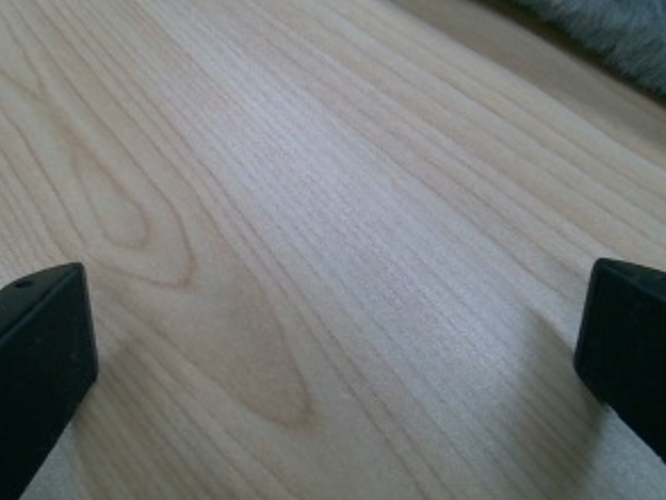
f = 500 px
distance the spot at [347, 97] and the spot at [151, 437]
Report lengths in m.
0.09 metres
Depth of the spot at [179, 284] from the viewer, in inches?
4 inches
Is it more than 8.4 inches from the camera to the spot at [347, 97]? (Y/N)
N
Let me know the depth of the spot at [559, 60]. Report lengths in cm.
14 centimetres
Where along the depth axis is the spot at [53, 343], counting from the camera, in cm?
6 centimetres
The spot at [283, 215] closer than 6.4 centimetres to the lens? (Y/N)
N
